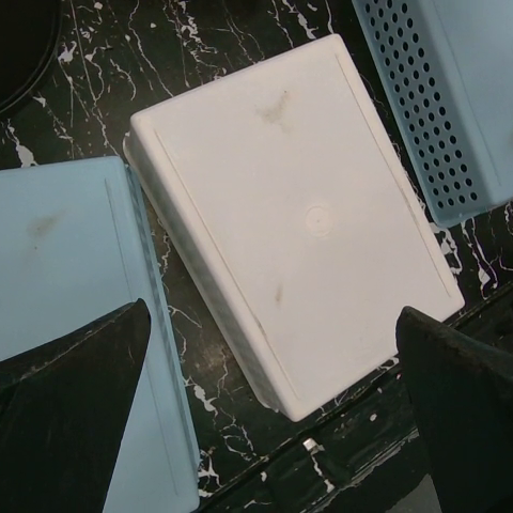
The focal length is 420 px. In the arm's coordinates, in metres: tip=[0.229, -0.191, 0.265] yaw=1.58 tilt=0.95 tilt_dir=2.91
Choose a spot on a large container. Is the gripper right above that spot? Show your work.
Large container: pixel (275, 181)
Where the gripper would land: (188, 290)
Offset right in the image: about 0.056 m
Offset up in the image: about 0.087 m
Image right, in the arm's axes = (cos(yaw), sin(yaw)) = (cos(1.58), sin(1.58)) = (-0.009, 1.000)
Image up, in the arm's axes = (-sin(yaw), cos(yaw)) = (-1.000, -0.009)
Move = offset right * image right + offset up * image up = 0.056 * (-0.009, 1.000) + 0.087 * (-1.000, -0.009) = (-0.088, 0.055) m
Target = tip + move = (0.229, -0.191) + (-0.088, 0.055) = (0.141, -0.136) m
Distance to move = sqrt((-0.088)^2 + 0.055^2) = 0.104 m
Lined up (within 0.02 m)? 0.104 >= 0.02, so no
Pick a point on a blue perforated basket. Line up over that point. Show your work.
Blue perforated basket: pixel (493, 82)
Where the gripper would land: (188, 290)
Offset right in the image: about 0.271 m
Offset up in the image: about 0.197 m
Image right, in the arm's axes = (cos(yaw), sin(yaw)) = (cos(1.58), sin(1.58)) = (-0.009, 1.000)
Image up, in the arm's axes = (-sin(yaw), cos(yaw)) = (-1.000, -0.009)
Move = offset right * image right + offset up * image up = 0.271 * (-0.009, 1.000) + 0.197 * (-1.000, -0.009) = (-0.199, 0.269) m
Target = tip + move = (0.229, -0.191) + (-0.199, 0.269) = (0.030, 0.078) m
Distance to move = sqrt((-0.199)^2 + 0.269^2) = 0.335 m
Lined up already (within 0.02 m)? 0.335 >= 0.02, so no
